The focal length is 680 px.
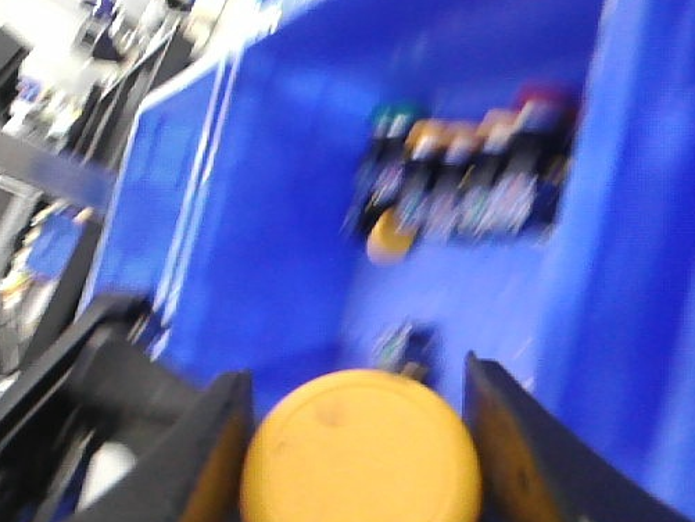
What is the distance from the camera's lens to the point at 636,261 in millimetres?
207

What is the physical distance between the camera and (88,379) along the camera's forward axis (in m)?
0.190

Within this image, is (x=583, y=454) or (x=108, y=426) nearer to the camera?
(x=583, y=454)

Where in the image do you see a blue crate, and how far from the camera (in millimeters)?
[683, 190], 212 millimeters

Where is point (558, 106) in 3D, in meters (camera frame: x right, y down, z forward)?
(0.129, -0.095, 0.417)

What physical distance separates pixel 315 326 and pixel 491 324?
210 mm

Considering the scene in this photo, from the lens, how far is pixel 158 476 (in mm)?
82

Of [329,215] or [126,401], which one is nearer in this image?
[126,401]

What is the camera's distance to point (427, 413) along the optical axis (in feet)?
0.353

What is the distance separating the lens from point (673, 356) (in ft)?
0.705

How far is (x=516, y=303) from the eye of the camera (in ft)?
1.473

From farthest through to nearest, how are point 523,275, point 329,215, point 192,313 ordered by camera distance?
point 329,215 > point 192,313 > point 523,275

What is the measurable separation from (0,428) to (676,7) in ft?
0.759

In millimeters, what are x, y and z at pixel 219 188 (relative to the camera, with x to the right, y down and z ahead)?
(-109, -62, 578)

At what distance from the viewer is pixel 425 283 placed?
21.38 inches

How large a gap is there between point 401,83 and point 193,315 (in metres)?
0.257

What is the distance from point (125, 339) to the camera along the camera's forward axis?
206 mm

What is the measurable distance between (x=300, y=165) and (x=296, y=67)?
9.0 cm
